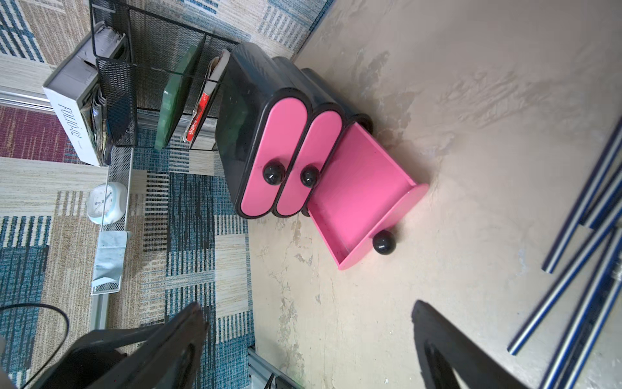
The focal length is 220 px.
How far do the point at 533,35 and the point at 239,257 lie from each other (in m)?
0.853

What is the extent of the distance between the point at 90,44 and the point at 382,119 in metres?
0.529

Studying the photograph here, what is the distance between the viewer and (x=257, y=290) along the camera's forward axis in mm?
707

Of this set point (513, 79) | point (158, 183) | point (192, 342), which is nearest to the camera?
point (192, 342)

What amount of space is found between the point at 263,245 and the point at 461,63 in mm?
606

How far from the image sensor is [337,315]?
1.332 feet

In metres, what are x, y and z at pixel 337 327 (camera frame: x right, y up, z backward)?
(0.056, -0.234, -0.405)

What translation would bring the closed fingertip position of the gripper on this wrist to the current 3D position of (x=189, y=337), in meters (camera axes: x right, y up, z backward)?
(-0.047, -0.002, 0.010)

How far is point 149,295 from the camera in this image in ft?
2.140

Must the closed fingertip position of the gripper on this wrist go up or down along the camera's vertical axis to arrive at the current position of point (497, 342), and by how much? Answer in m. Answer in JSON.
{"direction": "down", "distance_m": 0.090}

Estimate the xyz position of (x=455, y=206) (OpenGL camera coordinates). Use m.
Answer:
(0.172, -0.014, -0.253)

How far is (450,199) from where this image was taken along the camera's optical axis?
257 millimetres

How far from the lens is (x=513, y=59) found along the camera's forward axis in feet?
0.706

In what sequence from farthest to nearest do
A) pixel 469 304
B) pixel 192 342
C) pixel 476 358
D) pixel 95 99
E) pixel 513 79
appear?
1. pixel 95 99
2. pixel 469 304
3. pixel 513 79
4. pixel 192 342
5. pixel 476 358

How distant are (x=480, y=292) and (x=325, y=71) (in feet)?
1.411

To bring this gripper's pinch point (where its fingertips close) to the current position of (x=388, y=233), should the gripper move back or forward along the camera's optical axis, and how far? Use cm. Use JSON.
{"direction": "forward", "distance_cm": 20.2}

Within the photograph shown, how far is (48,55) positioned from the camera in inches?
19.49

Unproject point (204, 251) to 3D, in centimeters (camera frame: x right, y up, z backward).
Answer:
(-36.0, -19.0, -76.3)

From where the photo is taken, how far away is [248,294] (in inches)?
31.73

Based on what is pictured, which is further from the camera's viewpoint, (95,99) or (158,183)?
(158,183)

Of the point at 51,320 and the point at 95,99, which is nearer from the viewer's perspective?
the point at 95,99

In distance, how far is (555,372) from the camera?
0.608 feet

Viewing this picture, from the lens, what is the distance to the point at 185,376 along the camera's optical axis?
0.083 metres

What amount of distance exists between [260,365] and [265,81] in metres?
0.740

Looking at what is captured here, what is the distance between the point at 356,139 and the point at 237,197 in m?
0.205

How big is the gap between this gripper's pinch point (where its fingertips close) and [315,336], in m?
0.428

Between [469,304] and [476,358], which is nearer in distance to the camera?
[476,358]
